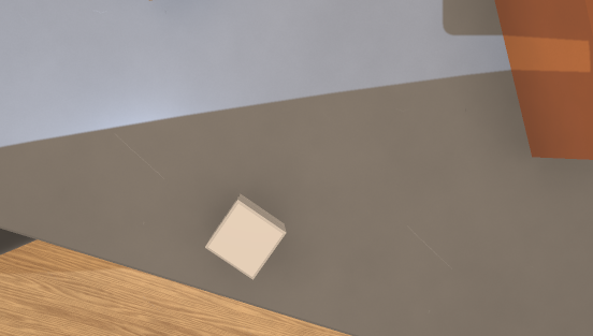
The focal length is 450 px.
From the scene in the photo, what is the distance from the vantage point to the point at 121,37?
0.252 meters

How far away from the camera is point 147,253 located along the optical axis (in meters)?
0.259

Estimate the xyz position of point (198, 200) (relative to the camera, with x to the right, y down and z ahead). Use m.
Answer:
(-0.058, 0.019, 0.260)

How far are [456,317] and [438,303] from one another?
0.014 metres

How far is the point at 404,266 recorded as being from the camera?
0.889 ft

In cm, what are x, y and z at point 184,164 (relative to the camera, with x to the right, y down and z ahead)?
(-6.5, -0.2, 25.8)

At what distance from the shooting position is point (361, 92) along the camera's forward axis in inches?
10.39

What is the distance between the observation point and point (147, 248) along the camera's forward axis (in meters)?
0.259

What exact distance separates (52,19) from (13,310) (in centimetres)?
106.9

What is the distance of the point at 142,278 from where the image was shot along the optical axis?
1068 mm

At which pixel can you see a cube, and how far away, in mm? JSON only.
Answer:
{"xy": [246, 236], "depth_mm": 232}

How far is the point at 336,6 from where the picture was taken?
0.855 feet

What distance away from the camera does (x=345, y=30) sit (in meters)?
0.262

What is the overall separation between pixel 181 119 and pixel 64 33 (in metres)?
0.080
